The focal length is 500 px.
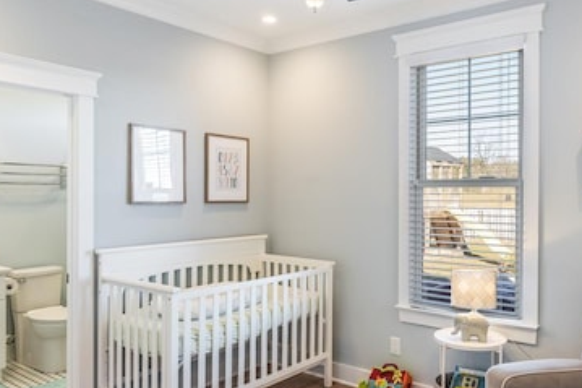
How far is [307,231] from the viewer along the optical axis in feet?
12.7

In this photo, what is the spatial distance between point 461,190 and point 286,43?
1838 millimetres

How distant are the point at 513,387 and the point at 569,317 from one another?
78 centimetres

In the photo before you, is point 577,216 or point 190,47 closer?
point 577,216

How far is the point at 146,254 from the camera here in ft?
10.7

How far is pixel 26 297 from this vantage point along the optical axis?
4.29 metres

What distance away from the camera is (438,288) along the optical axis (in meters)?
3.17

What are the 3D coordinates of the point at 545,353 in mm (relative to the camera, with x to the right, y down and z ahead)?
(1442, 901, 2684)

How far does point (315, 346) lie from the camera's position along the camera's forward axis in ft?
11.6

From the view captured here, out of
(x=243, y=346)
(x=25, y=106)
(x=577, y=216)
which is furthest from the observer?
(x=25, y=106)

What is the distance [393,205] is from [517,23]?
53.9 inches

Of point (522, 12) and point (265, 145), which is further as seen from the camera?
point (265, 145)

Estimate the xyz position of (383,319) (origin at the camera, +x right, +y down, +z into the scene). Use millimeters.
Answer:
(650, 869, 3421)

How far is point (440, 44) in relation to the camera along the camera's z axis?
3.10m

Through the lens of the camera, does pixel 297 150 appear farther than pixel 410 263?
Yes

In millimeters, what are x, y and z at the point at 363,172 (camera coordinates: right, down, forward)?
(530, -150, 3525)

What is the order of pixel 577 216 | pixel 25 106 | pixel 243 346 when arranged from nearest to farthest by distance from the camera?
1. pixel 577 216
2. pixel 243 346
3. pixel 25 106

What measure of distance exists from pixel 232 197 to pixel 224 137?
1.49 ft

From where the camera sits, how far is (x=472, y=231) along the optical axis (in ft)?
9.91

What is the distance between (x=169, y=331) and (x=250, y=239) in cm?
144

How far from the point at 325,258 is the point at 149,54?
6.10 ft

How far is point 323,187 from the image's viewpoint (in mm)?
3762

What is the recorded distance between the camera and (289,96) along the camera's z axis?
3.98m
